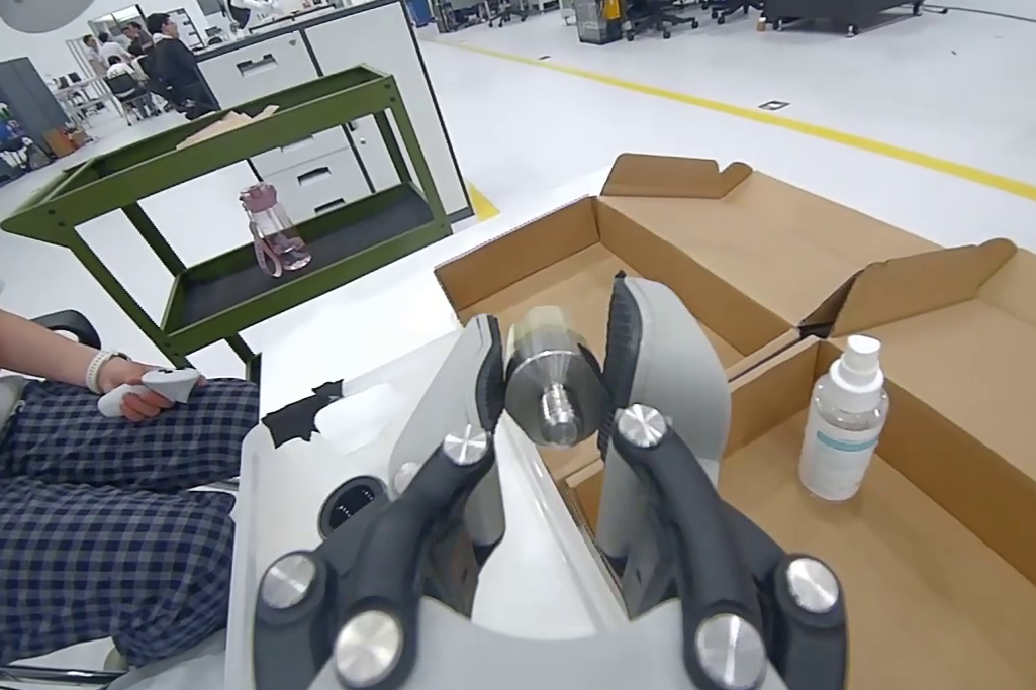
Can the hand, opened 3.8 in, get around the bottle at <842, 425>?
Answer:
yes
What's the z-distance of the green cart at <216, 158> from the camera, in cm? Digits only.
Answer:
84.3
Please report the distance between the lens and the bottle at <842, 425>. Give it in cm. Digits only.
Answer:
26.3
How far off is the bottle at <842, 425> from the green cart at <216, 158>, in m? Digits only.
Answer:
1.021
